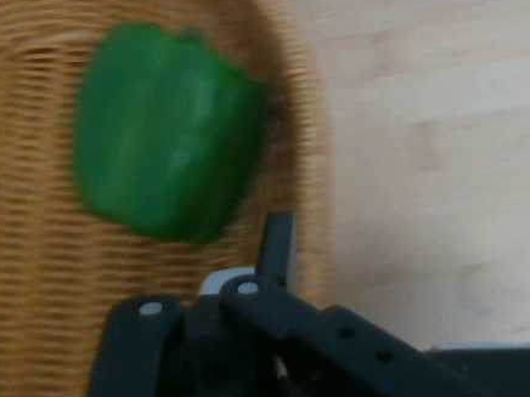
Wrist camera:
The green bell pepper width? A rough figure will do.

8 cm

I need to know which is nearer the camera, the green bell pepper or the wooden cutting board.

the green bell pepper

